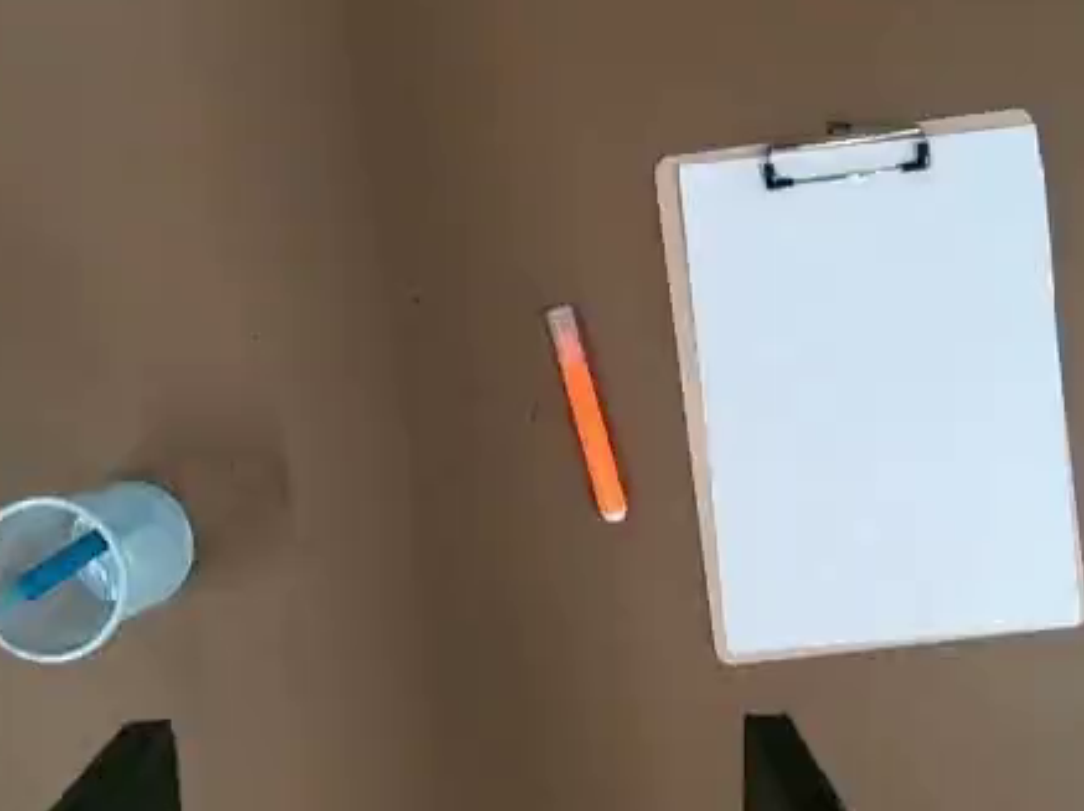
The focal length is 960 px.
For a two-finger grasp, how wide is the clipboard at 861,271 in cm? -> 22.4 cm
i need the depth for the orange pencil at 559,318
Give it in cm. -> 58.5 cm
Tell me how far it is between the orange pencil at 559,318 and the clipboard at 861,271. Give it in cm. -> 18.3 cm
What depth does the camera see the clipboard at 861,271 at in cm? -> 57.5 cm
